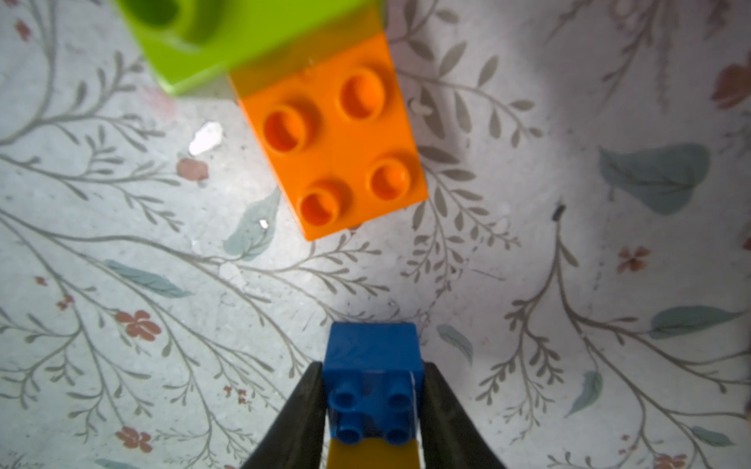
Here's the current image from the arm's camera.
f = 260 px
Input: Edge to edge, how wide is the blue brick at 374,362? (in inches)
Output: 1.2 in
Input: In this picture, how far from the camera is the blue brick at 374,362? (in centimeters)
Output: 8.2 cm
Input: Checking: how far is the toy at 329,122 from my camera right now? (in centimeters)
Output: 5.4 cm
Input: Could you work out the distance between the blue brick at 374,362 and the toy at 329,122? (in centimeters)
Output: 6.6 cm
